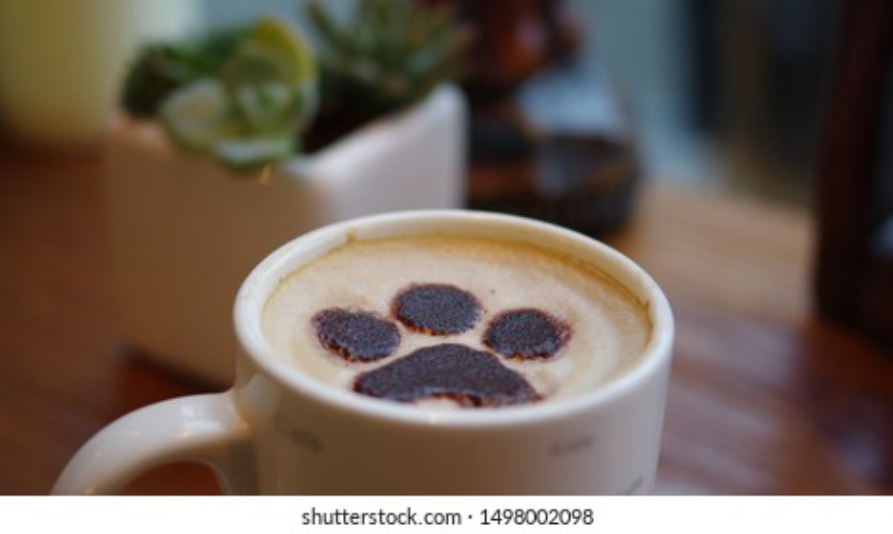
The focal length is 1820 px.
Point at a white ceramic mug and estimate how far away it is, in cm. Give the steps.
Position in the image: (397, 433)
Endpoints: (71, 462), (666, 382)
Size in the image = √((666 - 71)² + (462 - 382)²) = 600 px
Actual size ≈ 11.2 cm
Depth = focal length × actual size / size in the image = 1820 × 11.2 / 600 = 34.0 cm
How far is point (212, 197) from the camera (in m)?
0.567
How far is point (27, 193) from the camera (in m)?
0.726
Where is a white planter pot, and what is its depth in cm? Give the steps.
Position in the image: (250, 220)
Endpoints: (117, 281), (464, 124)
Size in the image = √((464 - 117)² + (281 - 124)²) = 381 px
Actual size ≈ 12.2 cm
Depth = focal length × actual size / size in the image = 1820 × 12.2 / 381 = 58.3 cm
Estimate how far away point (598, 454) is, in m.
0.340
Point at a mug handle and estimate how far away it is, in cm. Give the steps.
Position in the image: (165, 445)
Endpoints: (60, 475), (249, 430)
Size in the image = √((249 - 60)² + (475 - 430)²) = 194 px
Actual size ≈ 3.7 cm
Depth = focal length × actual size / size in the image = 1820 × 3.7 / 194 = 34.7 cm
